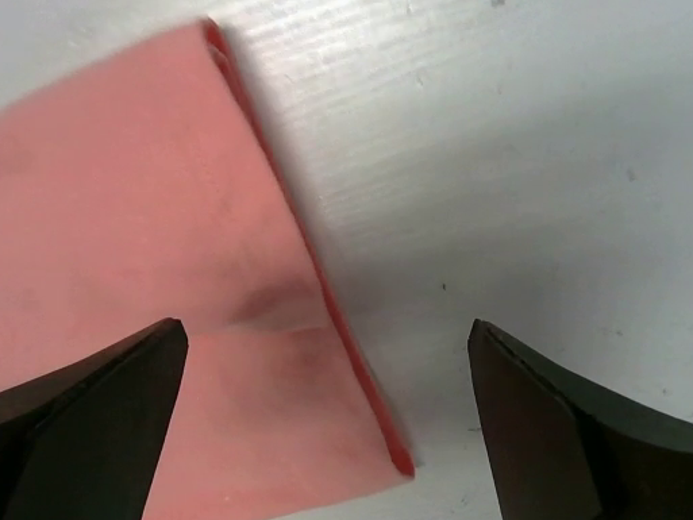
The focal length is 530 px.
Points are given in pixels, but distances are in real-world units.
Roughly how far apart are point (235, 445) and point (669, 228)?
7.54 inches

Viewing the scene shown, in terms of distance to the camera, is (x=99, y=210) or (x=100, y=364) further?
(x=99, y=210)

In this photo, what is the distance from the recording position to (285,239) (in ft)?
0.631

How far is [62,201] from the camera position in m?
0.204

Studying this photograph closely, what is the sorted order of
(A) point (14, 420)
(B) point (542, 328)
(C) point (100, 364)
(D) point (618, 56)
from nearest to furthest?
1. (A) point (14, 420)
2. (C) point (100, 364)
3. (D) point (618, 56)
4. (B) point (542, 328)

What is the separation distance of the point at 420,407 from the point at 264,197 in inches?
4.15

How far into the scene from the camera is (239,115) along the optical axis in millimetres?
176

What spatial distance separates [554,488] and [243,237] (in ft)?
0.460

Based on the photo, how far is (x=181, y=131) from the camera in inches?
7.44

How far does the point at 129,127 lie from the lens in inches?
7.55

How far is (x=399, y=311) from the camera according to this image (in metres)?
0.204

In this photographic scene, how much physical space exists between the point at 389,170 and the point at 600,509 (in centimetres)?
13.5

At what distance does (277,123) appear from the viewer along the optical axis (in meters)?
0.188

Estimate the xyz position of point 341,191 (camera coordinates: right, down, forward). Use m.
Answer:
(-0.002, -0.025, 0.193)

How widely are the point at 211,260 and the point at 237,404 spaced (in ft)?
0.211

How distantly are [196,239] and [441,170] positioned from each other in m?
0.094

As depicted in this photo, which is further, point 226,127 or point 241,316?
point 241,316

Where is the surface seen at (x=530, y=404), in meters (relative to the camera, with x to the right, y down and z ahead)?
(0.036, 0.028, 0.102)

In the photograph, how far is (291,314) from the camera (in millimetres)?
206

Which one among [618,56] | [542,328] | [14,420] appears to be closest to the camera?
[14,420]

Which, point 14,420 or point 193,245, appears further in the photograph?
point 193,245

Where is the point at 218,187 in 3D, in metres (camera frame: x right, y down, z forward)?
(-0.047, -0.027, 0.194)

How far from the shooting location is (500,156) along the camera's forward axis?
0.603 ft
